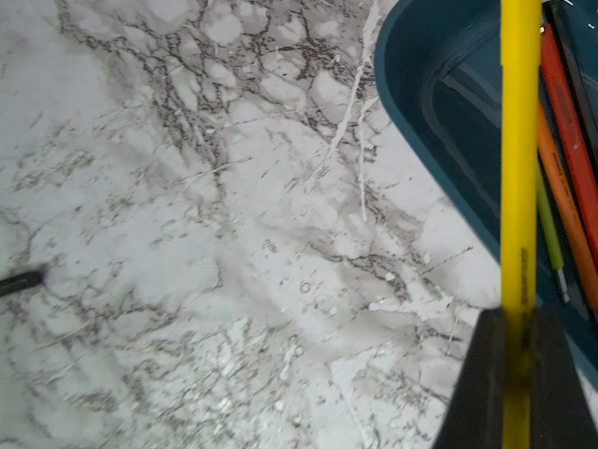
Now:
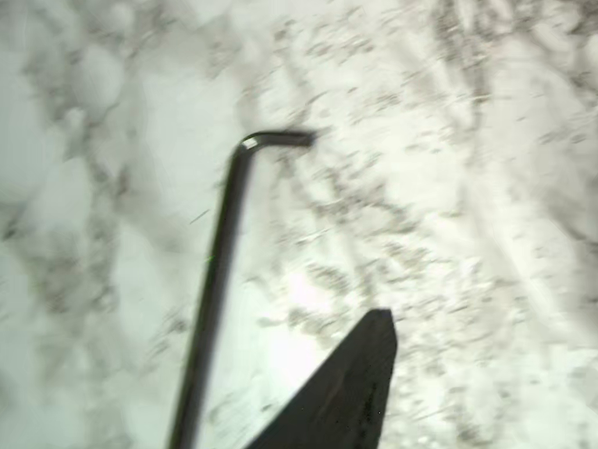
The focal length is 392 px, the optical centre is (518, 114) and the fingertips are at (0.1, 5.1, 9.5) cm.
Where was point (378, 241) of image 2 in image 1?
[140, 344]
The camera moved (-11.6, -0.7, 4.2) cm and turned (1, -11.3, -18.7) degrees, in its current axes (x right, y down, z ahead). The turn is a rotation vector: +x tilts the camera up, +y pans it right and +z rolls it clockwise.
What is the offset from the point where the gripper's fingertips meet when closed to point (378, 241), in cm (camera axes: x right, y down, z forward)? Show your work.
In image 1: (140, 344)
Lens distortion: small
Without the rotation = (140, 344) rotated by (-1, 11.3, 18.7) degrees = (221, 214)
Parallax in x = 221 - 378 = -157 px
Pixels from centre = 221 - 518 = -297 px
Depth = (focal length · move right - pixels from centre · move ahead) / parallax = (392 · (-11.6) - (-297) · 4.2) / (-157) = (-4547.2 - (-1247.4)) / (-157) = -3299.8 / (-157) = 21.0 cm
Right of the camera ≈ -7.5 cm
Down from the camera ≈ 6.4 cm
Offset = (right, down, depth) - fingertips = (-7.5, 6.4, 21.0) - (0.1, 5.1, 9.5) = (-7.6, 1.3, 11.5) cm
Between the fingers? no
